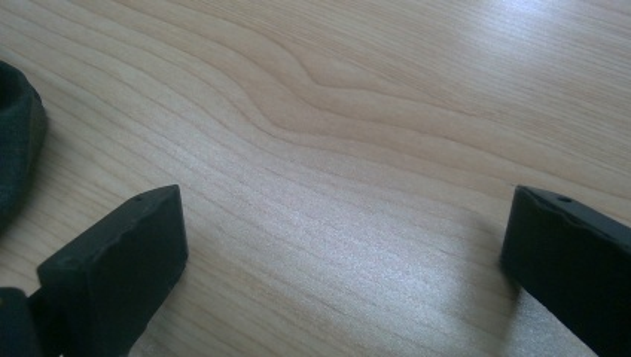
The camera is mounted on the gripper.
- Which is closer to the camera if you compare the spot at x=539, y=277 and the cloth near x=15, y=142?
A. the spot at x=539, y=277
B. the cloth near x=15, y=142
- A.
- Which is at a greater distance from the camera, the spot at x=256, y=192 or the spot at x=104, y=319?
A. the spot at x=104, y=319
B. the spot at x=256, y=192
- B.
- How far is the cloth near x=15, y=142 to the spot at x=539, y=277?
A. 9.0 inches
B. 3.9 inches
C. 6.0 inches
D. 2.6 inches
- C.
